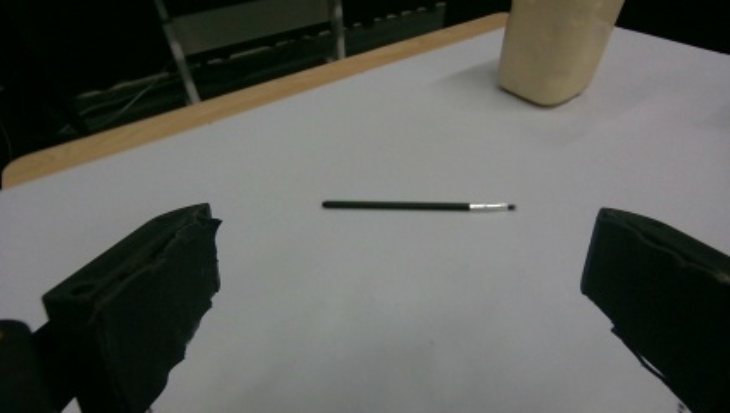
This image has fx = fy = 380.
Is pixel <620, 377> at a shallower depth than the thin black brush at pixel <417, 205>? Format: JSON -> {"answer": true}
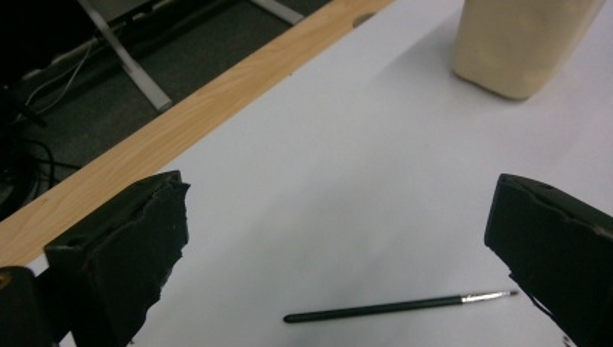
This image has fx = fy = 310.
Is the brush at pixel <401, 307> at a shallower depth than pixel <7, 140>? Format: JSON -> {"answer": true}
